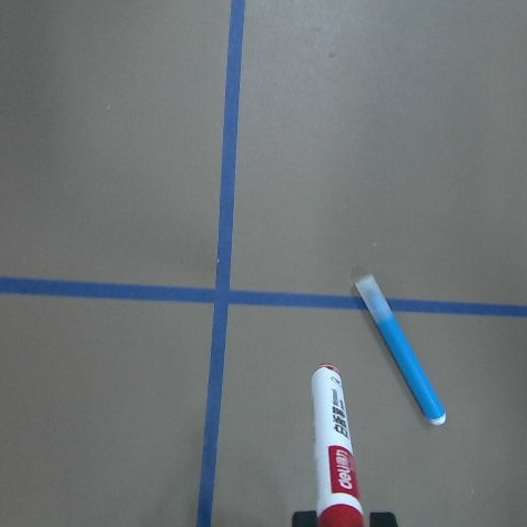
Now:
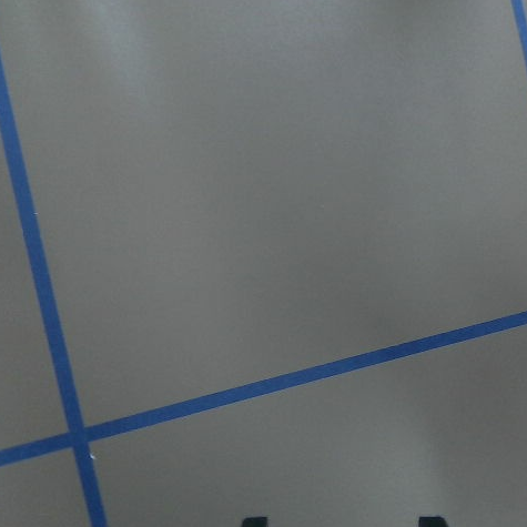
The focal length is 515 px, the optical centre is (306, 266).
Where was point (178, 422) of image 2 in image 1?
out of view
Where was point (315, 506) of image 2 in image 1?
out of view
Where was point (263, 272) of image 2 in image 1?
out of view
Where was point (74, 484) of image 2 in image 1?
out of view
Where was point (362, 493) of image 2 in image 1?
out of view
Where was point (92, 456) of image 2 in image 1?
out of view
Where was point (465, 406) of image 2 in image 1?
[16, 374]
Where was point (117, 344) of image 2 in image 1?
out of view
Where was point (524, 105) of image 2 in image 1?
[213, 57]
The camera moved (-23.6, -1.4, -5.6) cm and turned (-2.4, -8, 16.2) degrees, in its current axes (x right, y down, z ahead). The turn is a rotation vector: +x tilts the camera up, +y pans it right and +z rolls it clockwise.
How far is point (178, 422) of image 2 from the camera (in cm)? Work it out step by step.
In image 1: out of view, so can't triangulate
Depth by eye ≈ 35.7 cm
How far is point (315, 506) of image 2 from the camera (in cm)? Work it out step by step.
In image 1: out of view, so can't triangulate
Depth by eye ≈ 37.4 cm
